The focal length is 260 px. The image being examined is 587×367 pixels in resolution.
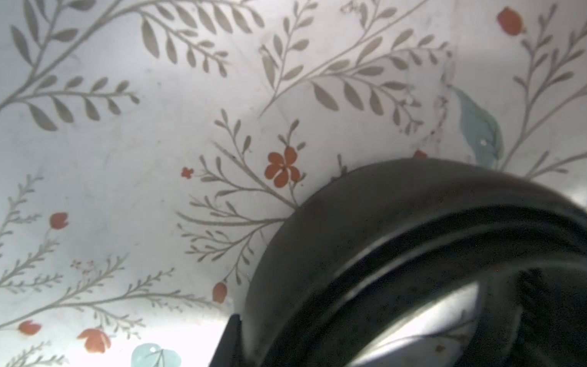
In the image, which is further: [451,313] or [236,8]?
[451,313]

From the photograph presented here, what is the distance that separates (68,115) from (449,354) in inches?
6.72

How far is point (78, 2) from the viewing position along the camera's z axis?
6.8 centimetres

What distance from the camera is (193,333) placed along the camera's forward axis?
0.325 ft

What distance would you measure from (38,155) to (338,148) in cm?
9.9

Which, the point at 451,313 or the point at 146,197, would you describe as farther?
the point at 451,313

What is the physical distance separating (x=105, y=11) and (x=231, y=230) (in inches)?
2.94

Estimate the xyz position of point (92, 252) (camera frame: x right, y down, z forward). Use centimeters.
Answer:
(-7.2, 2.3, 8.5)

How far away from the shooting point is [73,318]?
9.0cm

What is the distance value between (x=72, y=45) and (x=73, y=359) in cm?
10.9

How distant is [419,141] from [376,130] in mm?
16

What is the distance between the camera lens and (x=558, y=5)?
0.302 ft

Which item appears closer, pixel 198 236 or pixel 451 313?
pixel 198 236

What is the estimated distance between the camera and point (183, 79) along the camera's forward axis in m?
0.08

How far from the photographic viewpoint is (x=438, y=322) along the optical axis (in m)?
0.12

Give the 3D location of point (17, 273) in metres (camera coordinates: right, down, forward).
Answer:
(-0.099, 0.030, 0.083)

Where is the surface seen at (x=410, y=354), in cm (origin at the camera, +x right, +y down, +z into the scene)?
(4.9, 6.8, 11.7)

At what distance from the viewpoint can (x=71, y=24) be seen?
0.07 metres

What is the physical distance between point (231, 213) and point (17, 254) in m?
0.08

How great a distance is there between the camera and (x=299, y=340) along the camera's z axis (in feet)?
0.22

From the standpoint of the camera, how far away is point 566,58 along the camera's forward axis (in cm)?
9.7
